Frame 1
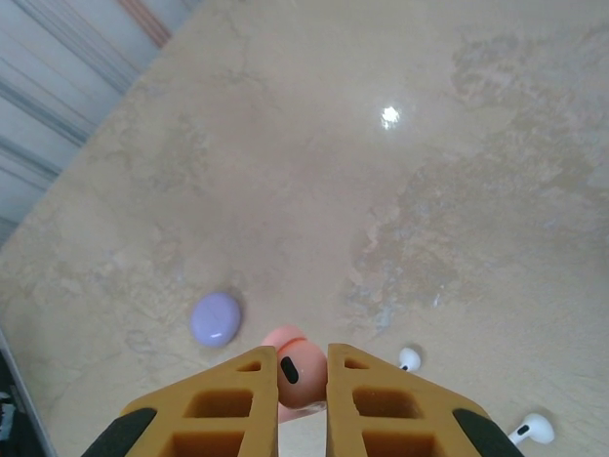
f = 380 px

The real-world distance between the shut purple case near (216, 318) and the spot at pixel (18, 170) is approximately 489 mm.
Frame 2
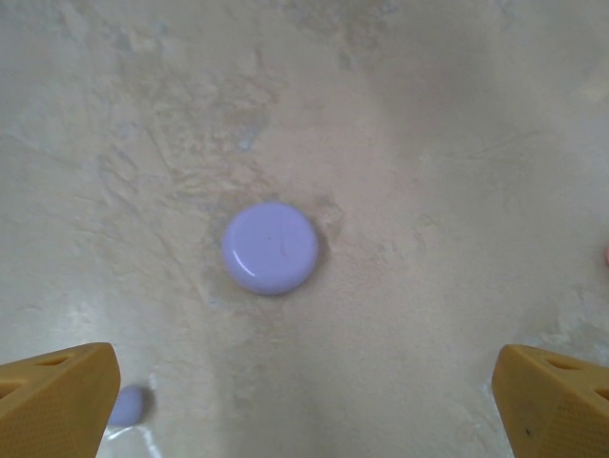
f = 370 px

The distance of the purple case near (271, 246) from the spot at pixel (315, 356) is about 58 mm.
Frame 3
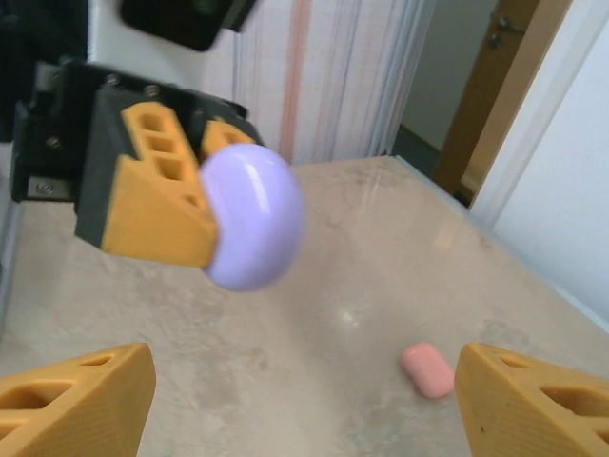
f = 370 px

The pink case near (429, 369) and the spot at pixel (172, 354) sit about 280 mm from each other.
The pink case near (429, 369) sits 406 mm from the camera.
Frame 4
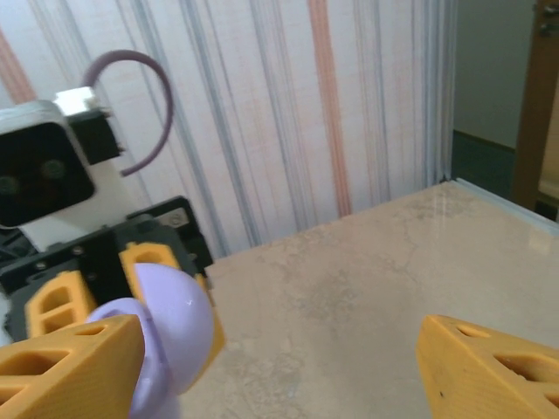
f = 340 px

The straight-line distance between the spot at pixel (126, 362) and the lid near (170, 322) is 14 mm.
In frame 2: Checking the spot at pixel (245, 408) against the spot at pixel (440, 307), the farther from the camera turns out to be the spot at pixel (440, 307).
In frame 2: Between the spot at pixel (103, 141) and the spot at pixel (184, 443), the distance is 179 mm.
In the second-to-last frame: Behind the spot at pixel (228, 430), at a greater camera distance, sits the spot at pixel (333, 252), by 225 mm.
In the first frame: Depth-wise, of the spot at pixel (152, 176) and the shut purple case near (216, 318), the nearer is the shut purple case near (216, 318).
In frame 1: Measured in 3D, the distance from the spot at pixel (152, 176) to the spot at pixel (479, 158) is 388 mm.
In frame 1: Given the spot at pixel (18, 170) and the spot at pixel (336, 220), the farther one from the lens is the spot at pixel (18, 170).
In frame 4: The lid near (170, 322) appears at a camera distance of 95 mm.
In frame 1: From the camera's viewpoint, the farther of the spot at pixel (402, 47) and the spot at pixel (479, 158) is the spot at pixel (402, 47).
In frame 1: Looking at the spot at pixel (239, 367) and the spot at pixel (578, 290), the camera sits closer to the spot at pixel (239, 367).
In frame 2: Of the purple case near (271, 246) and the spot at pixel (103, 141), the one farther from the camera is the spot at pixel (103, 141).
